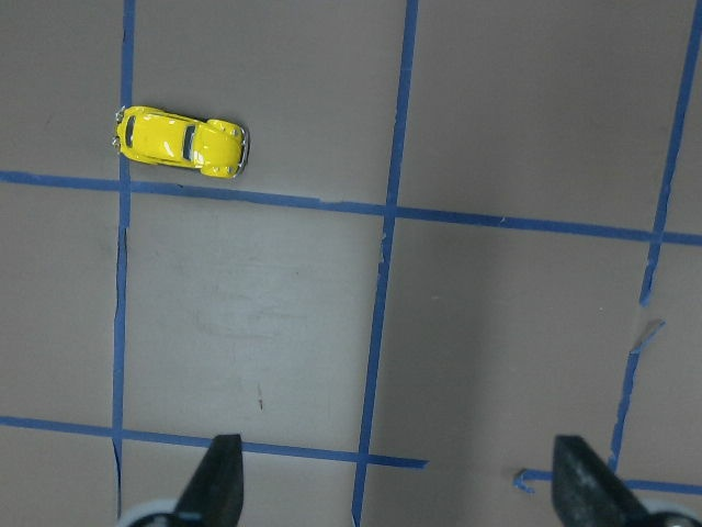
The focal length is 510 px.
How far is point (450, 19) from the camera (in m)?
0.435
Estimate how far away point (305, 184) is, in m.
0.457
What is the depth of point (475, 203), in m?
0.457
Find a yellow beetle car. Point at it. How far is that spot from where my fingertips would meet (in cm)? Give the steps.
Where the fingertips would meet: at (393, 448), depth ≈ 16.0 cm
Yellow beetle car: at (155, 136), depth ≈ 41.8 cm
Forward = object depth - fingertip depth = 41.8 - 16.0 = 25.8 cm
Right of the fingertips ≈ -17.6 cm
Down from the fingertips ≈ -16.3 cm
Straight-line distance = √(forward² + right² + down²) = √(25.8² + (-17.6)² + (-16.3)²) = 35.2 cm
